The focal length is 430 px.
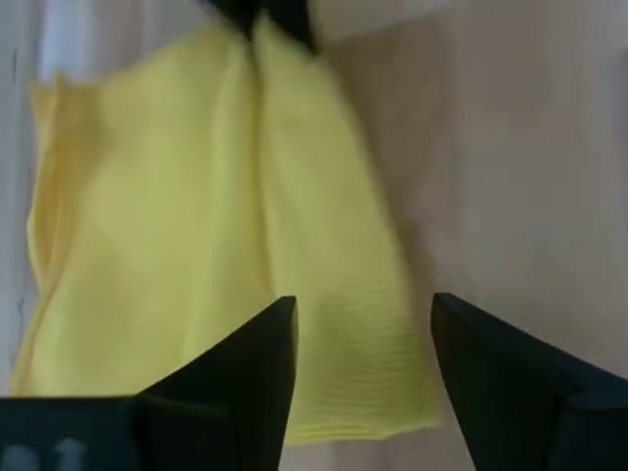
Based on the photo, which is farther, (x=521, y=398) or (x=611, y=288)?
(x=611, y=288)

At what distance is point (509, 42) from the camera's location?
0.131 meters

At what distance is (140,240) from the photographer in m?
0.181

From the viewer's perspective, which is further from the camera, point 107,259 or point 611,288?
point 107,259

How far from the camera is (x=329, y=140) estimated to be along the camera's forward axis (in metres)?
0.147

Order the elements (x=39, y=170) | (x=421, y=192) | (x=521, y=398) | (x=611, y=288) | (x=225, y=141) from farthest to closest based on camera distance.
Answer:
(x=39, y=170)
(x=225, y=141)
(x=421, y=192)
(x=611, y=288)
(x=521, y=398)

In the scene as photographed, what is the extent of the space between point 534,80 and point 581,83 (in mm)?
13

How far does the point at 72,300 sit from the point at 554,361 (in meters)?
0.189

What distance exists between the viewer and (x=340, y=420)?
127 millimetres

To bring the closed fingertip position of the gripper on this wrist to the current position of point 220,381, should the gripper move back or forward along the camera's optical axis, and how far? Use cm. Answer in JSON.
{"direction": "back", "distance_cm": 4.7}

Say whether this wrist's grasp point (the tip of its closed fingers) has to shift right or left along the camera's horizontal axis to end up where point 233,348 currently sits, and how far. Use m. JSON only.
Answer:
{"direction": "left", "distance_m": 0.026}

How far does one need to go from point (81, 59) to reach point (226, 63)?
3.77 inches

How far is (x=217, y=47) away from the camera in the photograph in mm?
177

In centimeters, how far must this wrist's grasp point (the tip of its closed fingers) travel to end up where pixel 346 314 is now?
2.4

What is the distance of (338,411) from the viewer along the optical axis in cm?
12.8

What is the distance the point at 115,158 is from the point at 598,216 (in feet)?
0.619

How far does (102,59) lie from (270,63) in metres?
0.105

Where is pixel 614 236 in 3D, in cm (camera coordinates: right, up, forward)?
(8.3, 0.0, 11.4)

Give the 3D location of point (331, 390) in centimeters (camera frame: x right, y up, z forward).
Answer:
(0.5, -4.8, 12.9)

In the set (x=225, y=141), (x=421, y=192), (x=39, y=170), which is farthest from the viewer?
(x=39, y=170)

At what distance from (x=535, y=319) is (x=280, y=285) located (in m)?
0.079

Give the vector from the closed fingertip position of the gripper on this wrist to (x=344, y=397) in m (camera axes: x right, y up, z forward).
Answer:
(-0.003, -0.029, 0.019)

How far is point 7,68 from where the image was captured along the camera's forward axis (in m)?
0.244

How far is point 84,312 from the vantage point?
0.185 metres

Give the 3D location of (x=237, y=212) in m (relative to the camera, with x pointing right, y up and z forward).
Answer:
(-0.028, 0.008, 0.156)

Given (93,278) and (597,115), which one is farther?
(93,278)

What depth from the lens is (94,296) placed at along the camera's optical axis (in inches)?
7.29
